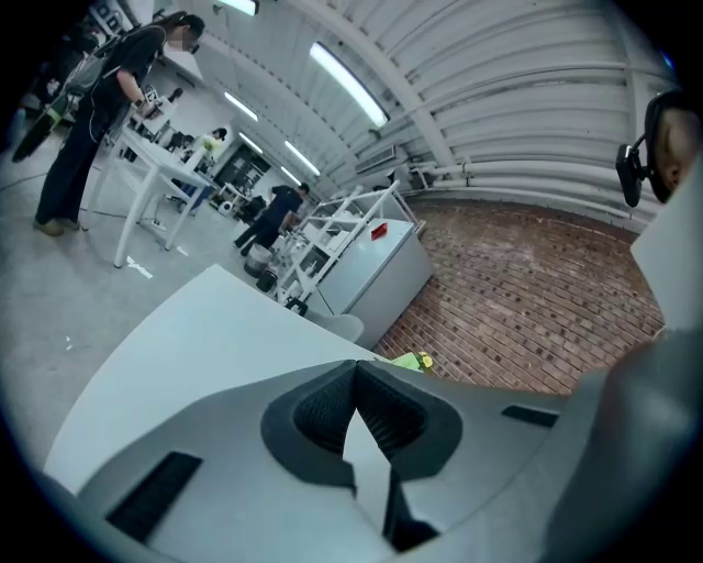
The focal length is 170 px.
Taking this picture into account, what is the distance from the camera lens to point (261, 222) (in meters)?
2.569

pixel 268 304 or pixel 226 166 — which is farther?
pixel 226 166

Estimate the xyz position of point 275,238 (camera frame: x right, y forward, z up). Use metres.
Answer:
(-1.432, 2.797, 0.731)

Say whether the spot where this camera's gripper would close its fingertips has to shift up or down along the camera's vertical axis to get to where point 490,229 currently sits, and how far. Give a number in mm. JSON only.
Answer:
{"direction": "up", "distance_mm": 521}

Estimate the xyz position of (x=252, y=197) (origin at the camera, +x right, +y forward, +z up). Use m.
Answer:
(-3.152, 4.363, 2.503)

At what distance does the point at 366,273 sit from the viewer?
1.162 m

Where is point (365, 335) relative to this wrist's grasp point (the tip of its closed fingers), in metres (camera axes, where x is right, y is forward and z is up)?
(0.081, 1.204, -0.417)

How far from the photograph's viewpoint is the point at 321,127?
259.1cm

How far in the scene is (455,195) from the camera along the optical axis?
5.987 feet

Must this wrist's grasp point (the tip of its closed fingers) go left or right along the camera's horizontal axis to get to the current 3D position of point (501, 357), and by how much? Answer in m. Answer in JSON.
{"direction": "right", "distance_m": 0.918}

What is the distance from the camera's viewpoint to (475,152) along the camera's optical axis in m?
1.381

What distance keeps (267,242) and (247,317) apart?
9.203ft

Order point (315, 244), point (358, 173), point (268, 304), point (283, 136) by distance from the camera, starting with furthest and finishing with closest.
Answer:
point (283, 136)
point (358, 173)
point (315, 244)
point (268, 304)

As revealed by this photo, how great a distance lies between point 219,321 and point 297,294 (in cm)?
161.3

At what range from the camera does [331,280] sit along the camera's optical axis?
1435 millimetres

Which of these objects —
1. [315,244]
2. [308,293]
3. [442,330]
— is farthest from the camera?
[315,244]

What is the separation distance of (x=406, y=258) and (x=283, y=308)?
3.143 ft

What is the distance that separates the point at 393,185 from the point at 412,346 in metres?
1.528

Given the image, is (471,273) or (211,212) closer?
(471,273)

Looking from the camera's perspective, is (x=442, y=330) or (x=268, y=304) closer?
(x=268, y=304)

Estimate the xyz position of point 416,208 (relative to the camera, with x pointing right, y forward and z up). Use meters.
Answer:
(0.918, 2.252, 1.030)

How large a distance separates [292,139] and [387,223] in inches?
176.36

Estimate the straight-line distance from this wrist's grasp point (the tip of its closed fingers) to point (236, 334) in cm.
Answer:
30.3

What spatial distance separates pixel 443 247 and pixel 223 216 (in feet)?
16.545

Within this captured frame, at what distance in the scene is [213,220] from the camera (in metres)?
2.872

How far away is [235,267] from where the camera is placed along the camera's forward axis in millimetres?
2168

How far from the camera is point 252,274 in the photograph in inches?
89.51
